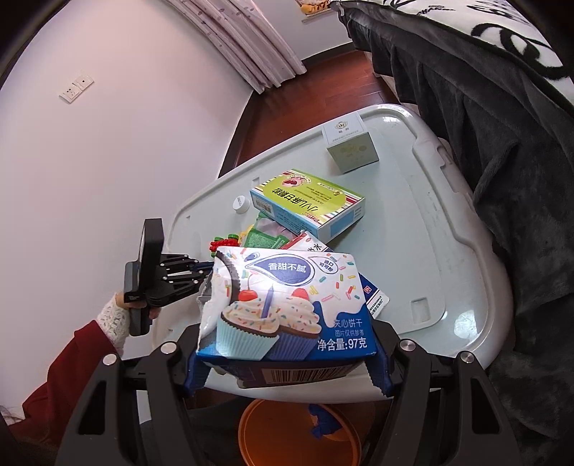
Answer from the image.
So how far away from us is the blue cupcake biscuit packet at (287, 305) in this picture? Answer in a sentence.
It's about 8.7 centimeters away.
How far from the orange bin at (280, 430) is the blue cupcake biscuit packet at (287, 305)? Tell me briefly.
Roughly 50.5 centimeters.
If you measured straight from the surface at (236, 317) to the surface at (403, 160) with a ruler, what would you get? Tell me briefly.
Around 30.7 centimeters.
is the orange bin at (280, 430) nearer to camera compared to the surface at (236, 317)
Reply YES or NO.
NO
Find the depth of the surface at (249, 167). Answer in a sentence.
I'd say 45.7 centimeters.
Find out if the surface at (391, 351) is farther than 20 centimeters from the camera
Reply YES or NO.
NO
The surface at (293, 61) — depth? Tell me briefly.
Maybe 126.7 centimeters.
